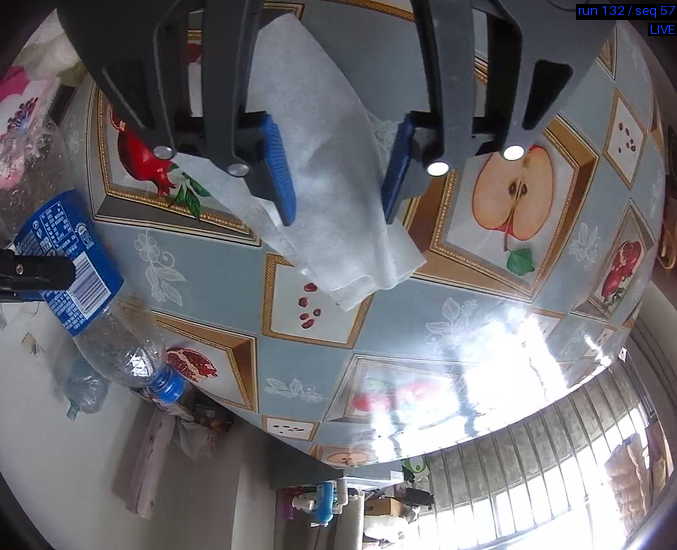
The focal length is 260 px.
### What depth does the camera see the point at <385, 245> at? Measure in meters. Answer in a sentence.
That's 0.127 metres.

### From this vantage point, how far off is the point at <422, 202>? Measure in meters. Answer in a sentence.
It's 0.124 metres away.

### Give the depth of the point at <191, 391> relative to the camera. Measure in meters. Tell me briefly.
Around 1.083 metres.

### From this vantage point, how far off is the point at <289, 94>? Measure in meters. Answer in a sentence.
That's 0.090 metres.

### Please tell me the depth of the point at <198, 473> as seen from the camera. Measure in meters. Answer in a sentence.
I'd estimate 1.014 metres.

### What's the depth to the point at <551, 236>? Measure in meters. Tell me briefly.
Looks like 0.133 metres.

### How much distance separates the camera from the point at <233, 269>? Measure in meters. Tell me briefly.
Roughly 0.146 metres.

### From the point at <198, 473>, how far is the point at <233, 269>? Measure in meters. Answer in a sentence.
It comes to 1.581 metres.

